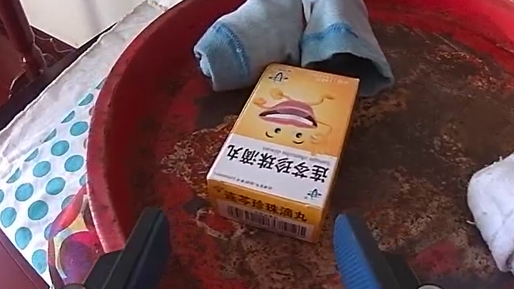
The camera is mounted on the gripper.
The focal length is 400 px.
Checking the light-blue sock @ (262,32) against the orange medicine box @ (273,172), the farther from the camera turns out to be the light-blue sock.
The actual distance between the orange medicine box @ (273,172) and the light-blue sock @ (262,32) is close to 86 mm.
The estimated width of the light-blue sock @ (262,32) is 37 mm.
